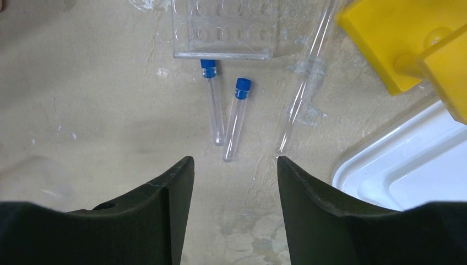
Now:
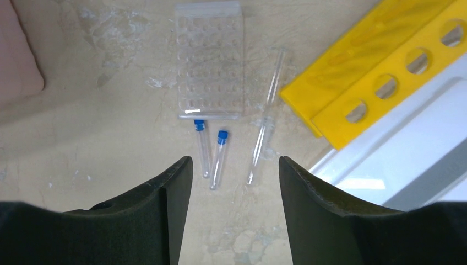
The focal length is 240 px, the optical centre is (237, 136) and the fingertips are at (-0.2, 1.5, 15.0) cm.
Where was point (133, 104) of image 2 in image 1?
[116, 36]
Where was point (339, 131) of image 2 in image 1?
out of view
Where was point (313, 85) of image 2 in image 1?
[406, 2]
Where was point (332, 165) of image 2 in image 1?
[411, 141]
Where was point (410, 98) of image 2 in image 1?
out of view
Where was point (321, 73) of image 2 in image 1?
out of view
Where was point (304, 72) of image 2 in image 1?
out of view
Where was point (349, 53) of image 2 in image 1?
out of view
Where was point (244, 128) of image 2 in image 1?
[276, 75]
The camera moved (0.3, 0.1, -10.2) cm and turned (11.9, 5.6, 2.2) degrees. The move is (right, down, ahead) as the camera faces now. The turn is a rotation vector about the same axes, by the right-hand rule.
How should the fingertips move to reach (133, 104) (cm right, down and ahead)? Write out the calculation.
Match in image 1: (116, 36)
Lens distortion: small
Without the rotation = (116, 36) rotated by (-11.9, -5.6, -2.2) degrees = (91, 92)
Disparity in x = 91 - 133 = -42 px
Pixels from centre = 91 - 237 = -146 px
Depth = (focal length × move right - pixels from centre × move ahead) / disparity = (240 × 0.3 - (-146) × (-10.2)) / (-42) = (72 - 1489.2) / (-42) = -1417.2 / (-42) = 33.7 cm
Right of the camera ≈ -14.8 cm
Down from the camera ≈ -4.6 cm
Offset = (right, down, depth) - fingertips = (-14.8, -4.6, 33.7) - (-0.2, 1.5, 15.0) = (-14.6, -6.1, 18.7) cm
Between the fingers? no
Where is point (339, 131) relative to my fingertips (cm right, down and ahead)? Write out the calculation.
Match in image 1: out of view, so can't triangulate
Depth by eye ≈ 21.5 cm
Right of the camera = (x - centre x) × depth / focal length = (339 - 237) × 21.5 / 240 = 9.1 cm
Down from the camera = (y - centre y) × depth / focal length = (131 - 136) × 21.5 / 240 = -0.4 cm
Offset = (right, down, depth) - fingertips = (9.1, -0.4, 21.5) - (-0.2, 1.5, 15.0) = (9.3, -1.9, 6.5) cm
Between the fingers? no
